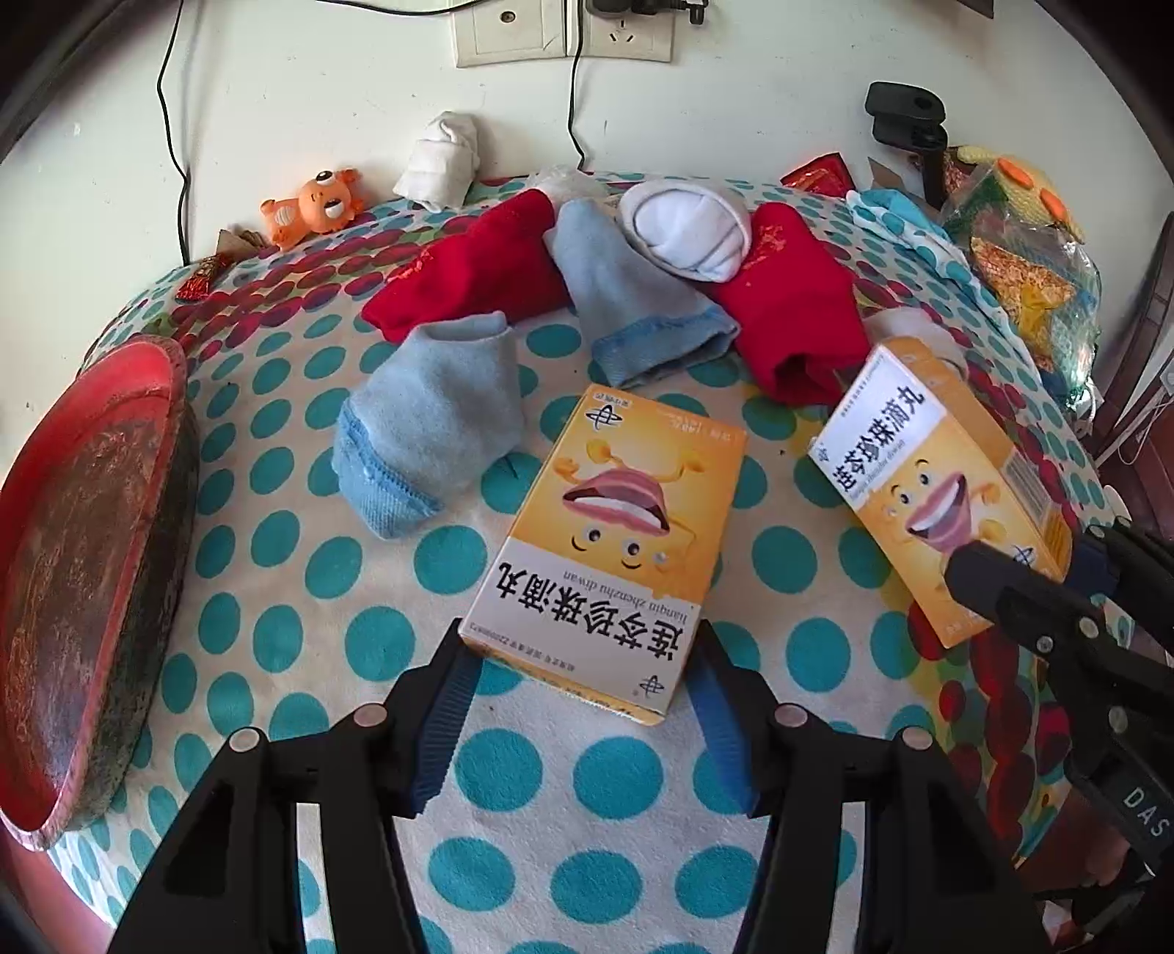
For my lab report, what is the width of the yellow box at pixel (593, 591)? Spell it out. Fifty-one millimetres.
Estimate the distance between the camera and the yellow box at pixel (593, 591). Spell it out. One hundred four millimetres.
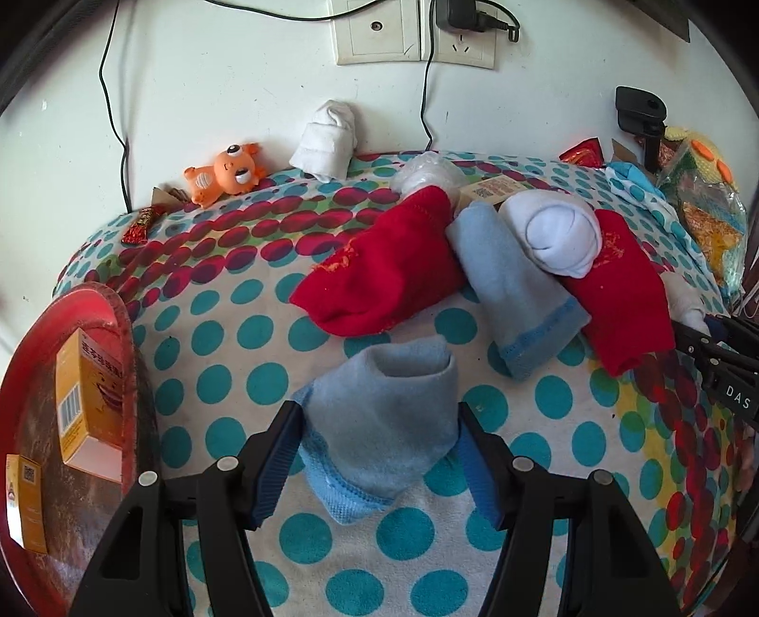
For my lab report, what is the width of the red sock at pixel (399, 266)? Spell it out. Forty-eight millimetres.
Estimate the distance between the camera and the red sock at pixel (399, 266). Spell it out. One hundred twenty-seven millimetres.
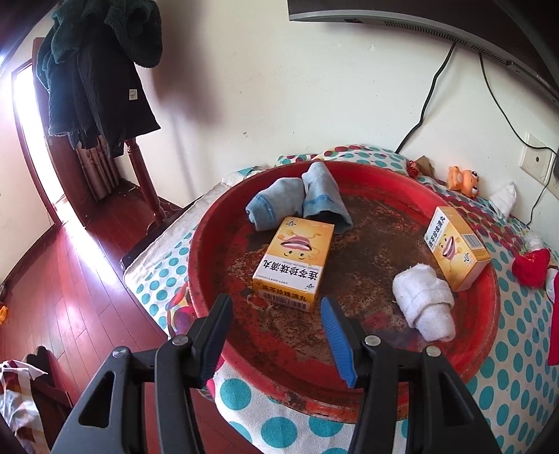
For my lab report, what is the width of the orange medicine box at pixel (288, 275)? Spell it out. Fifty millimetres.
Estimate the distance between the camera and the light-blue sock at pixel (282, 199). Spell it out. Two hundred seventeen millimetres.
